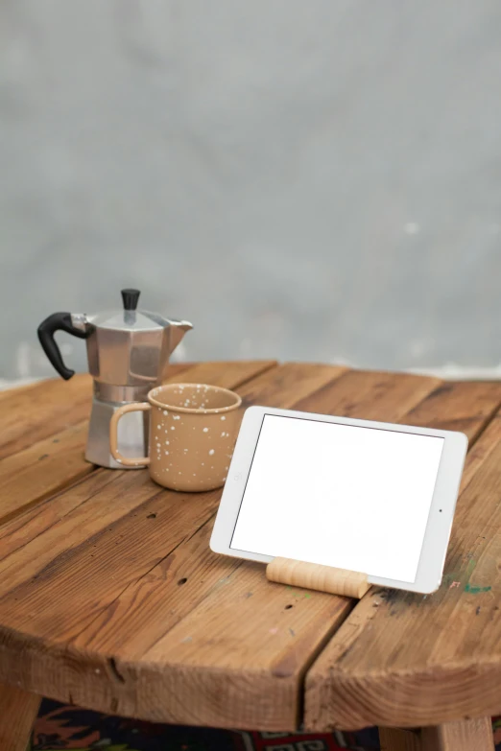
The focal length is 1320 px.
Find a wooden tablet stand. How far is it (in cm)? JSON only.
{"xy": [318, 577], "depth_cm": 106.8}
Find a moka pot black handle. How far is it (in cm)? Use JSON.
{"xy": [52, 343], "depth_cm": 131.6}
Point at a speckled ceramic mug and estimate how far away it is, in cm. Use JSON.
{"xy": [186, 434], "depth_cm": 123.2}
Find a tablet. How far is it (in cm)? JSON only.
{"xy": [343, 495], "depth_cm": 112.6}
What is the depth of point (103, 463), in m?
1.331
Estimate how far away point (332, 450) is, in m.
1.152
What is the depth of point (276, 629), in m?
1.012
